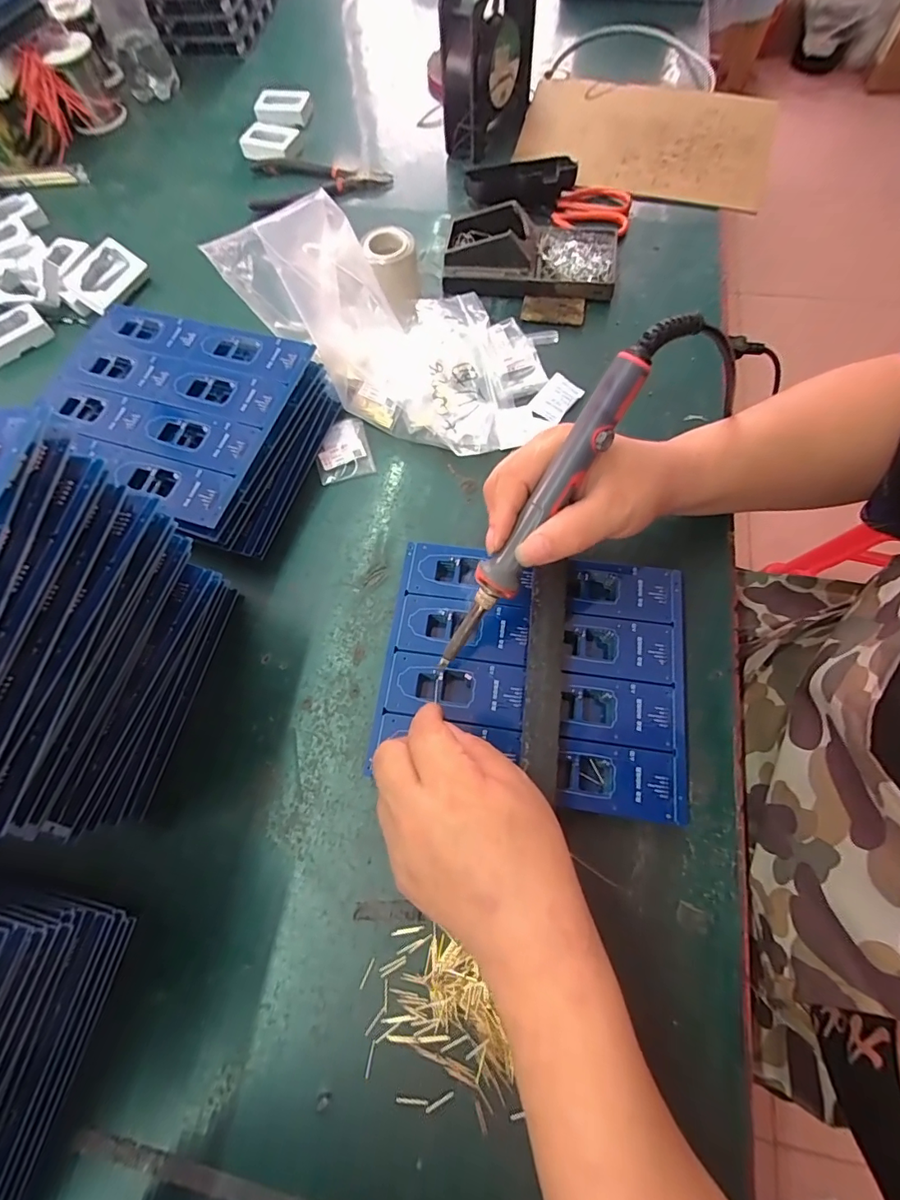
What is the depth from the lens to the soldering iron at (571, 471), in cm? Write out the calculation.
Opposite edges: (688, 314), (439, 665)
Actual span parallel to the image plane ≈ 23.5 cm
Span in the image = √((688 - 439)² + (665 - 314)²) = 430 px
Focal length ≈ 480 px
Distance = focal length · actual span / span in the image = 480 · 23.5 / 430 = 26.2 cm
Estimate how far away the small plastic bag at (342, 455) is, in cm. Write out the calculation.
Opposite edges: (339, 420), (356, 478)
Actual span parallel to the image plane ≈ 5.0 cm
Span in the image = √((356 - 339)² + (478 - 420)²) = 60 px
Distance = focal length · actual span / span in the image = 480 · 5.0 / 60 = 40.0 cm
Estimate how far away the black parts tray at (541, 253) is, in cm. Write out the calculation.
Opposite edges: (444, 251), (617, 260)
Actual span parallel to the image plane ≈ 16.2 cm
Span in the image = √((617 - 444)² + (260 - 251)²) = 173 px
Distance = focal length · actual span / span in the image = 480 · 16.2 / 173 = 44.9 cm
